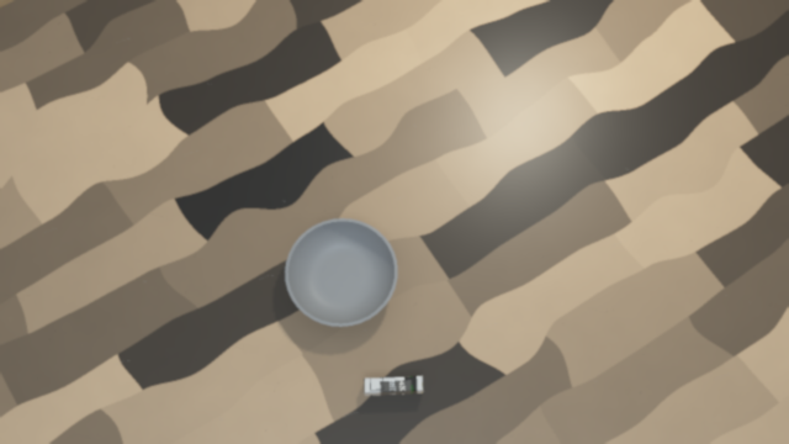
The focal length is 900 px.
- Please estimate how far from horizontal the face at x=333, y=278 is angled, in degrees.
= 0
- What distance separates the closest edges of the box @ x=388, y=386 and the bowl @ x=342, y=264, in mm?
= 51
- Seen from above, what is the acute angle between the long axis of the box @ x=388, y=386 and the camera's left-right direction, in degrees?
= 2
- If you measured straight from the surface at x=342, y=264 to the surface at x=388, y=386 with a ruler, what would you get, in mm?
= 134
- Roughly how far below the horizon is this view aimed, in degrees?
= 70
